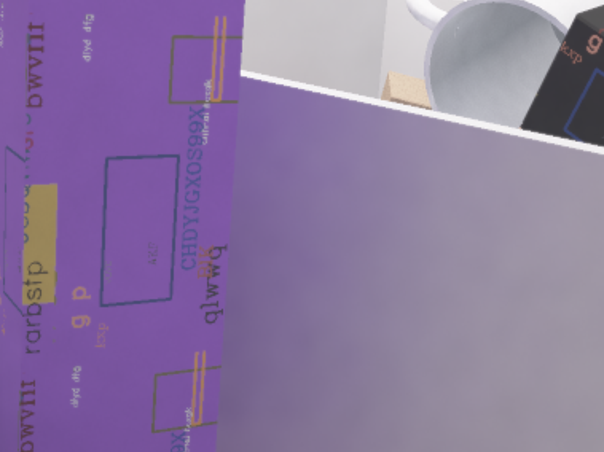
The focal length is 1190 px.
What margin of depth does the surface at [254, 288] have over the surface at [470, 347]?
That's about 0.059 m.
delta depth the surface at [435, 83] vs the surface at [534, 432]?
That's about 0.205 m.
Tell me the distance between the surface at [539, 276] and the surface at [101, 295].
I get 0.118 m.
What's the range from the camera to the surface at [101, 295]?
Its depth is about 0.296 m.
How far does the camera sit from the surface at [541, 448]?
Around 0.334 m.
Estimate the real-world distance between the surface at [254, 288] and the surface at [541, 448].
It's about 0.115 m.
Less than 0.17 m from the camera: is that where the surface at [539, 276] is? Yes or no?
no
